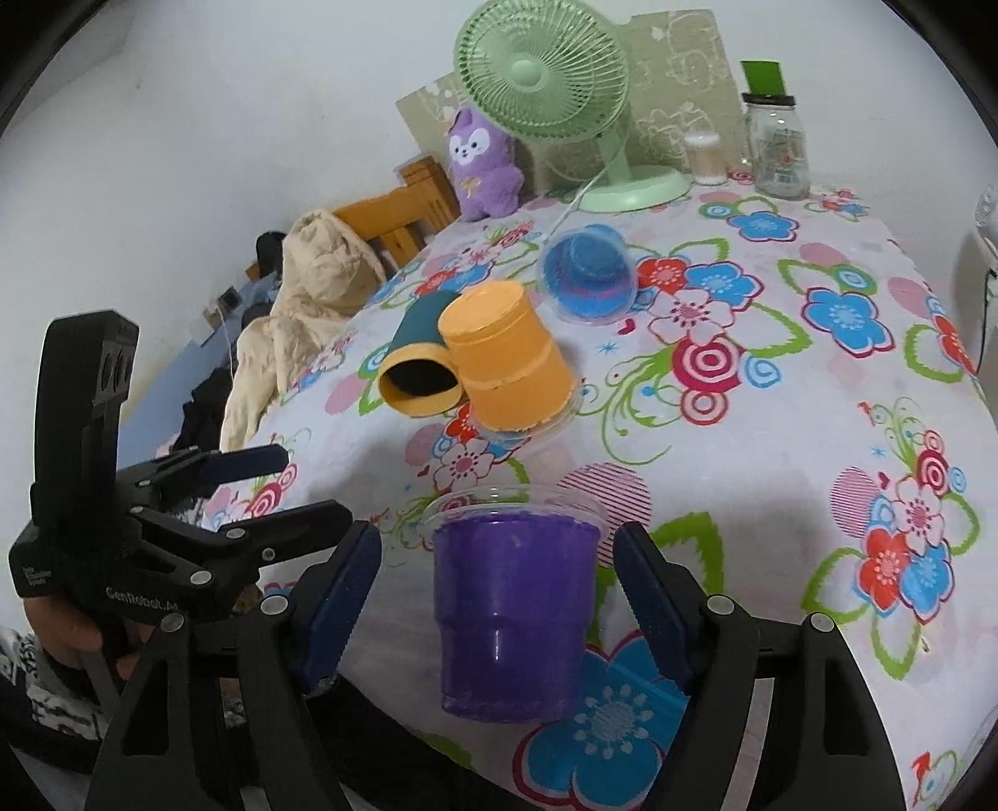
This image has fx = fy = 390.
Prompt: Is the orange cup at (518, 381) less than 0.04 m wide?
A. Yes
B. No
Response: B. No

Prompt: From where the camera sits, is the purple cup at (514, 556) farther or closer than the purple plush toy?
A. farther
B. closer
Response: B. closer

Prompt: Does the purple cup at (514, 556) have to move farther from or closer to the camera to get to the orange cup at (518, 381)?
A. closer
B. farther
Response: B. farther

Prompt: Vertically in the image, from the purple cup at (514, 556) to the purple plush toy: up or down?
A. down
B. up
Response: B. up

